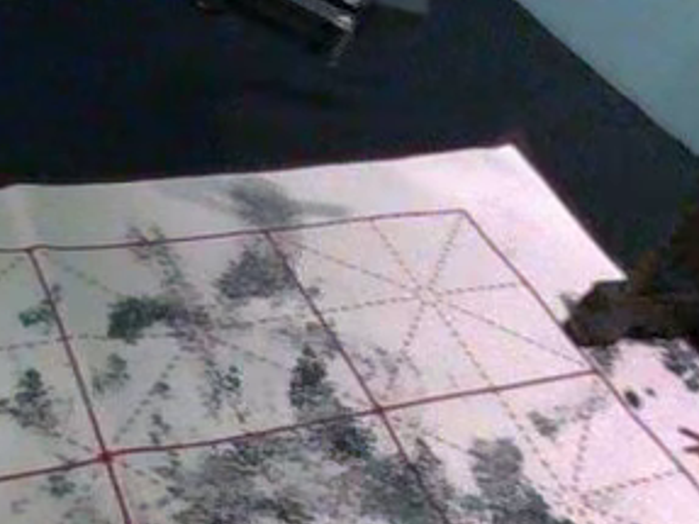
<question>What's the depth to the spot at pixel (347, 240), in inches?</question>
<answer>16.0 in.</answer>
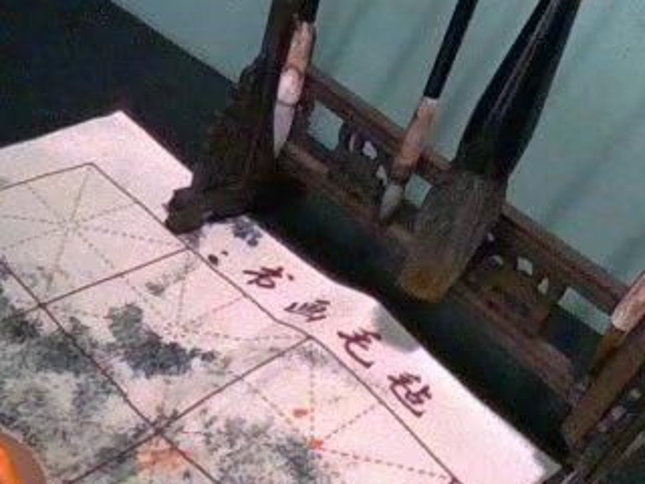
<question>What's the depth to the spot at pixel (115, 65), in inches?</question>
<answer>24.2 in.</answer>
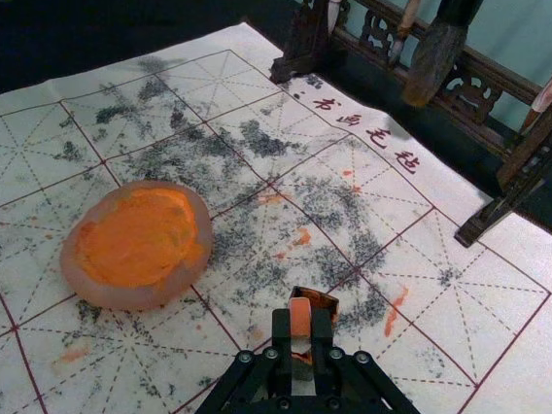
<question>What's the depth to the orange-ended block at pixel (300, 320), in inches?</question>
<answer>6.0 in.</answer>
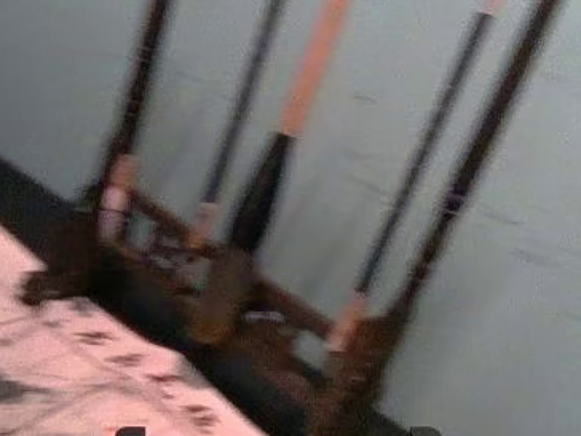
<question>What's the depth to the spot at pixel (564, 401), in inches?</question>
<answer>16.9 in.</answer>
